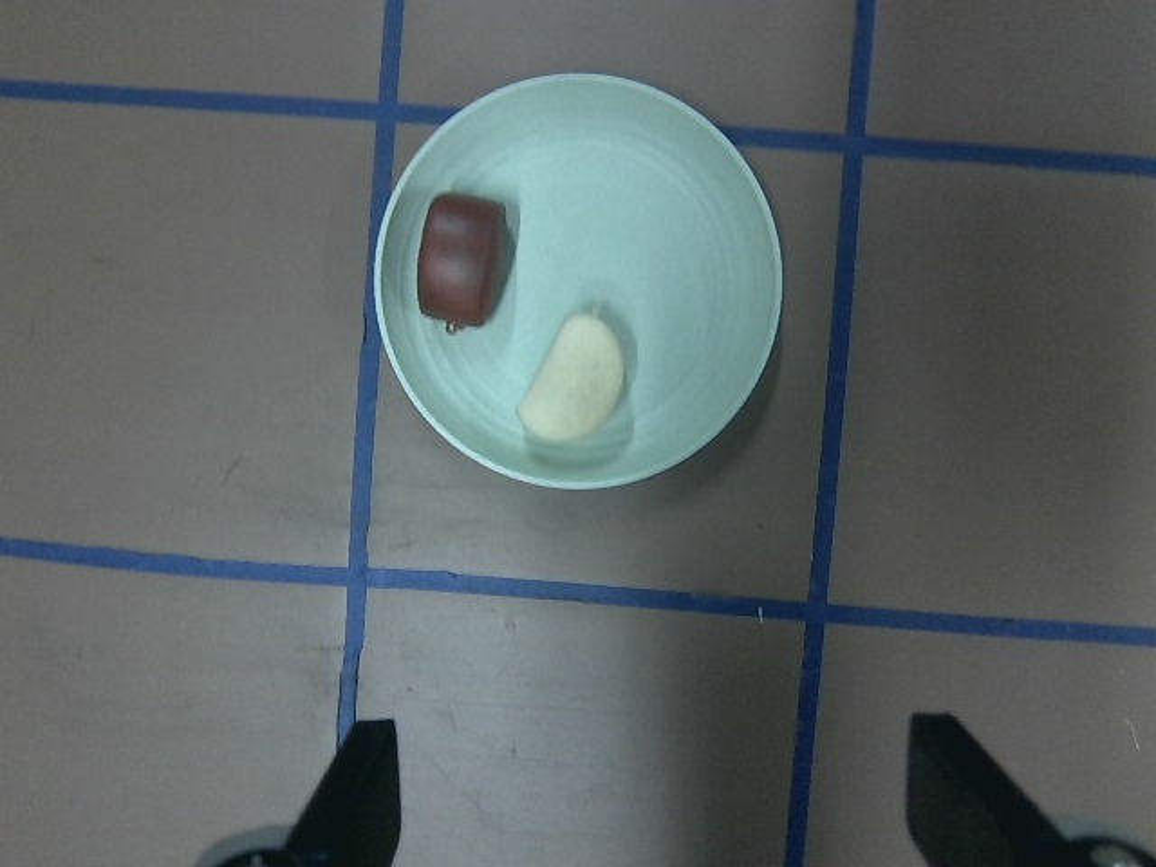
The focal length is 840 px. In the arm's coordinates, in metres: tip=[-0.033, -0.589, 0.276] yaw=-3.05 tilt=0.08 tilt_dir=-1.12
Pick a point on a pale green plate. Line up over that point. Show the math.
Pale green plate: at (640, 221)
Going straight down, the gripper lands at: (622, 530)
Error right in the picture ≈ 0.010 m
Error up in the picture ≈ 0.161 m
Picture right, in the arm's axes = (cos(yaw), sin(yaw)) = (cos(-3.05), sin(-3.05)) = (-0.996, -0.091)
Picture up, in the arm's axes = (-sin(yaw), cos(yaw)) = (0.091, -0.996)
Move = error right * picture right + error up * picture up = 0.010 * (-0.996, -0.091) + 0.161 * (0.091, -0.996) = (0.005, -0.161) m
New position = tip + move = (-0.033, -0.589) + (0.005, -0.161) = (-0.028, -0.750) m
Length of the move = sqrt(0.005^2 + (-0.161)^2) = 0.161 m
Lined up before moving (within 0.02 m)? 0.161 >= 0.02, so no
